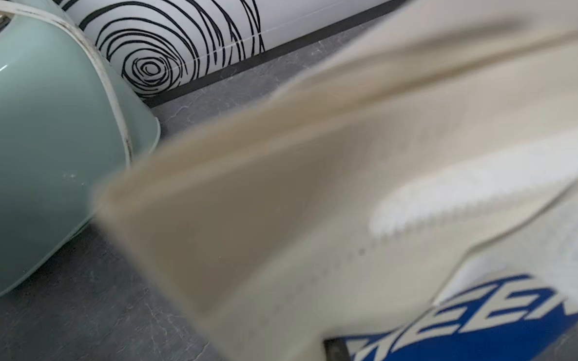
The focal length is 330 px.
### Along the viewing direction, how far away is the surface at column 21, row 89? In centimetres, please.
Around 25.5 centimetres.

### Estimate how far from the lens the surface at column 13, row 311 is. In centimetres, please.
I'd say 34.6 centimetres.

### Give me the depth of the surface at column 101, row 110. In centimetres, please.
The depth is 29.7 centimetres.

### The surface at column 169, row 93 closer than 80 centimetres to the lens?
Yes.

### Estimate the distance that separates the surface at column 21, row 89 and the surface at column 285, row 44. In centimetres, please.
About 29.8 centimetres, straight-line.

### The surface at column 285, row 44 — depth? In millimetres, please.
Estimated at 456 millimetres.

